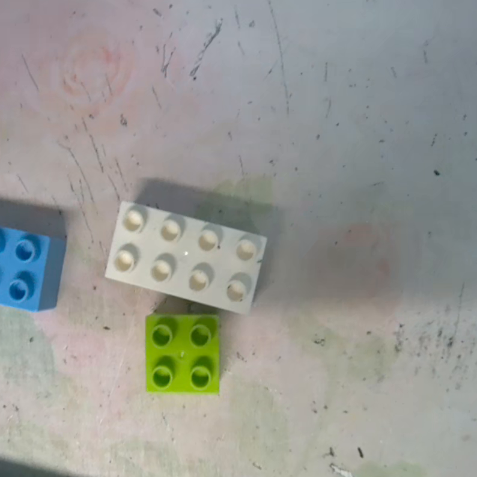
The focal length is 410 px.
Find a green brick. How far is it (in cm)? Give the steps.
Pixel: (181, 337)
Edge pixels: (146, 354), (218, 354)
Apparent size = 218 − 146 = 72 px
True size ≈ 3.1 cm
Distance = focal length × true size ÷ apparent size = 410 × 3.1 ÷ 72 = 17.7 cm
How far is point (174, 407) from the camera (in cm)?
19.6
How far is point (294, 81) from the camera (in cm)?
18.8
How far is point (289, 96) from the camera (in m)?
0.19
